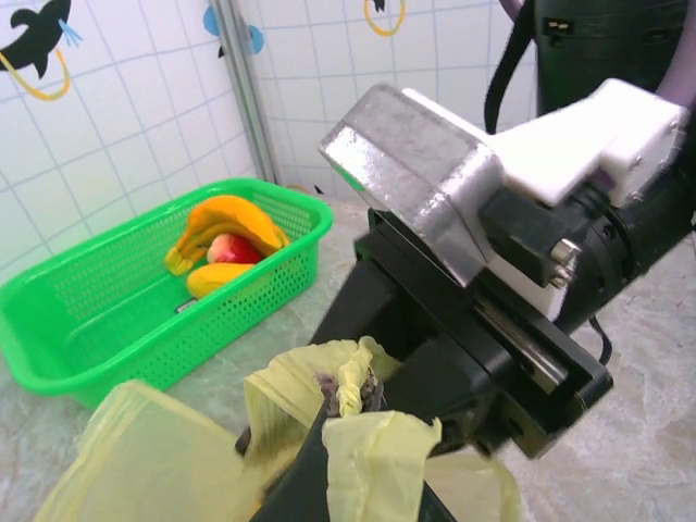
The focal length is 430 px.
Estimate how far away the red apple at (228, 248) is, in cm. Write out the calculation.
Actual size ≈ 6.4 cm
Opposite edges: (209, 248), (256, 249)
Apparent size = √((256 - 209)² + (249 - 248)²) = 47 px
Distance from the camera = focal length × actual size / apparent size = 430 × 6.4 / 47 = 58.6 cm
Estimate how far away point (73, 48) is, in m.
0.547
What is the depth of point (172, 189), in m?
0.720
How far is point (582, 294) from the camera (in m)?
0.150
